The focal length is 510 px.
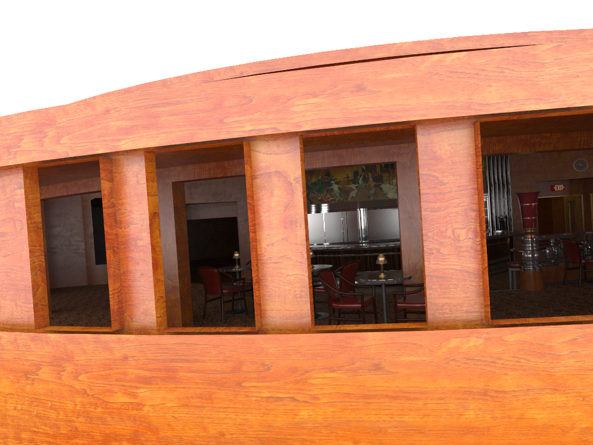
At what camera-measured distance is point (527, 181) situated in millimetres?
15463

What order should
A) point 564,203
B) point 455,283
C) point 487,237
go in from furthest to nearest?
1. point 564,203
2. point 487,237
3. point 455,283

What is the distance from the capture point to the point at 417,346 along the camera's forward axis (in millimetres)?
3597

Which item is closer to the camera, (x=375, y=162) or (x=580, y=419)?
(x=580, y=419)

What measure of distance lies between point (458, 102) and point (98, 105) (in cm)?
277

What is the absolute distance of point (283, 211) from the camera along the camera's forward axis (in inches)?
156

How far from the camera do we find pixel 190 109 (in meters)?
3.88

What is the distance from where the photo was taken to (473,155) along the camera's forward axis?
3717 millimetres

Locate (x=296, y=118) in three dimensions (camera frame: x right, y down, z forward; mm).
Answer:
(2, -798, 3690)

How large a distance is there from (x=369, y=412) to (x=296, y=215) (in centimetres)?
154

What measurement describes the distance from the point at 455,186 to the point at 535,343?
1.21 metres

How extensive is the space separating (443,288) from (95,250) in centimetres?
2198

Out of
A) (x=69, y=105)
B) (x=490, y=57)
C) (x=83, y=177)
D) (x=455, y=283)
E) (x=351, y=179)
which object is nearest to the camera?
(x=490, y=57)

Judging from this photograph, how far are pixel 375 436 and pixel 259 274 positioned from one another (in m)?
1.45

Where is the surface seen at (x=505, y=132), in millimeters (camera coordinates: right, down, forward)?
(2341, -1090, 5759)

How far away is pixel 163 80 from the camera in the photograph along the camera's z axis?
23.4 ft

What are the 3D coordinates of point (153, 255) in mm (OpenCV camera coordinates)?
(-1143, 210, 4112)

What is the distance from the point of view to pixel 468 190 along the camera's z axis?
12.2 feet

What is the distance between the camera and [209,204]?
15.8 metres

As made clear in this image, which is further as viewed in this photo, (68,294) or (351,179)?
(351,179)

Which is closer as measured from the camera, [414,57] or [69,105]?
[414,57]

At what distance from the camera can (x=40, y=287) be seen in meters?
4.59

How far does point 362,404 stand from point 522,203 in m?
6.03
